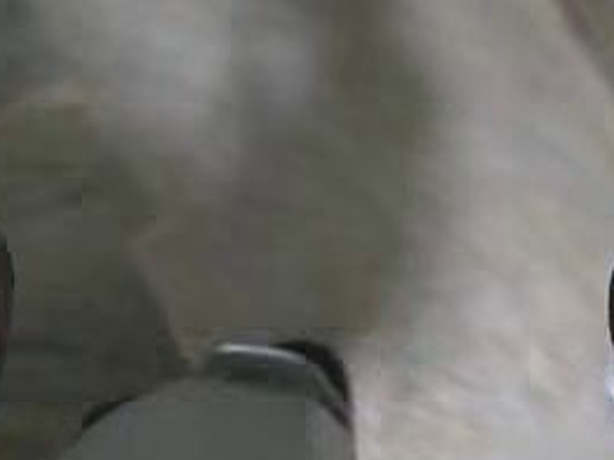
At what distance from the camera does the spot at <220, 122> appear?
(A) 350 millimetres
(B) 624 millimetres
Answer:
(B)
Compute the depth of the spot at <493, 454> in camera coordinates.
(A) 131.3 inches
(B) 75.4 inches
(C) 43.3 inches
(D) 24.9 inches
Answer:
(D)
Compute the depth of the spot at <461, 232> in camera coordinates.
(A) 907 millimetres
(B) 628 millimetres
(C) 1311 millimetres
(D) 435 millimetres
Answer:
(B)
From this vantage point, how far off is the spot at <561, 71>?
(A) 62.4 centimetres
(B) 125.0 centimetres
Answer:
(A)
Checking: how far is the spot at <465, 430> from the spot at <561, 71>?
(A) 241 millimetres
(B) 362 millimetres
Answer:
(A)
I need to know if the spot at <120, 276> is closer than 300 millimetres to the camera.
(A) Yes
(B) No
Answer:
(B)
